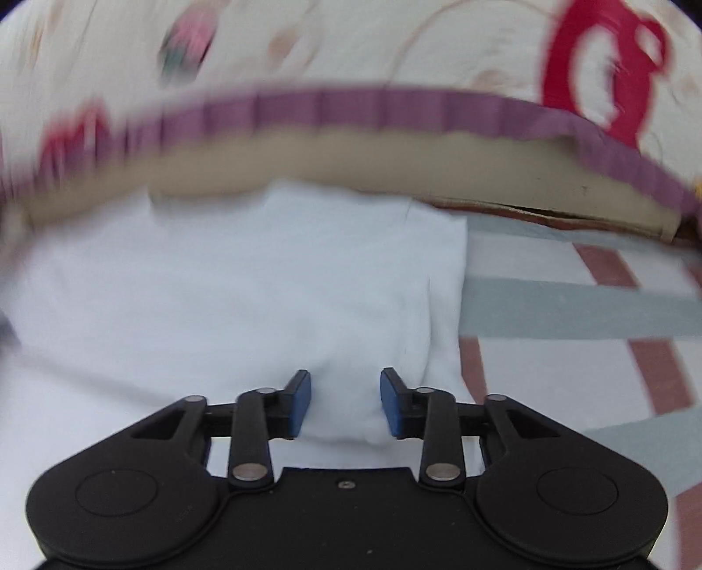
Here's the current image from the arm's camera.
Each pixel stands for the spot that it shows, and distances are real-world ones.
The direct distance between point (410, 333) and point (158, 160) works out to 13.4 in.
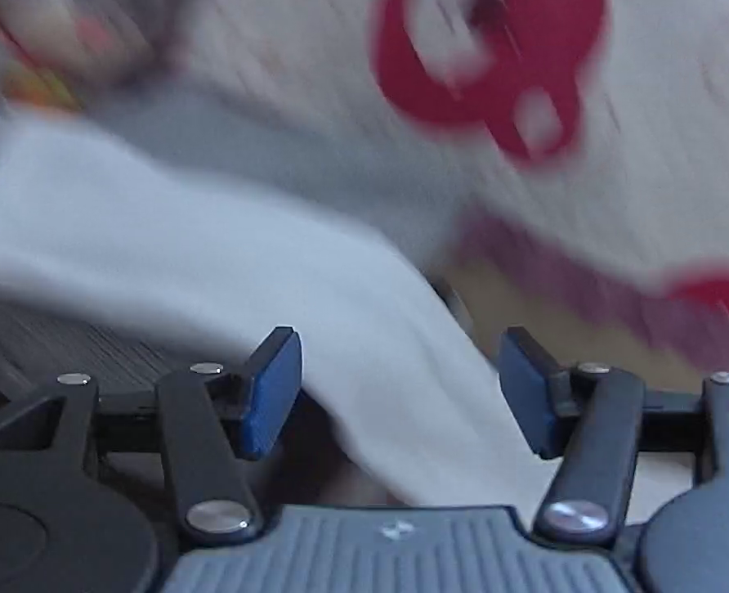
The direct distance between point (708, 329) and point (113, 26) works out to 23.0 in.
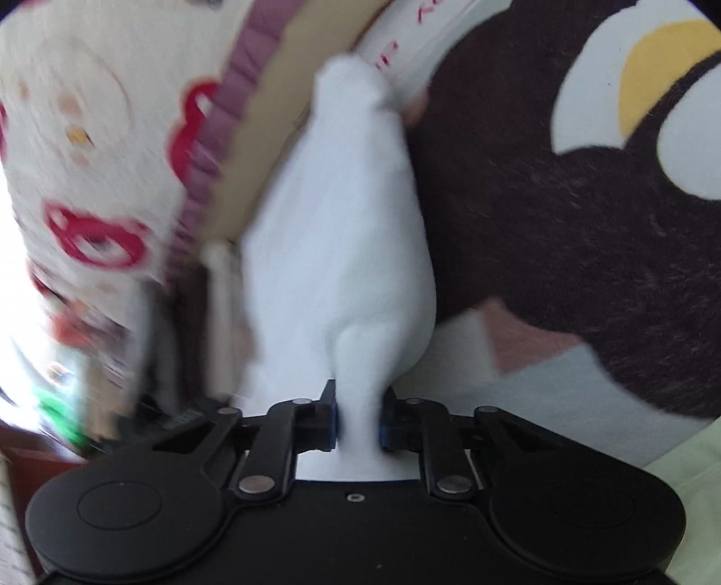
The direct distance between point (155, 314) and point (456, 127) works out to 19.9 in.
